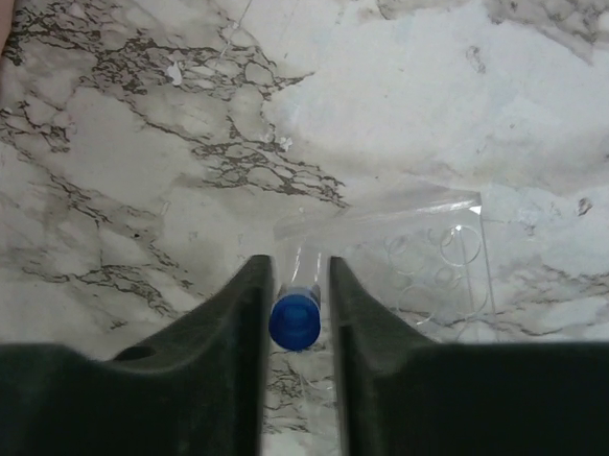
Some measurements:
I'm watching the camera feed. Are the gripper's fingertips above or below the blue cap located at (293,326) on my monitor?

above

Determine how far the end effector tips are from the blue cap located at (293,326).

0.039 m

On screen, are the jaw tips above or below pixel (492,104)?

below

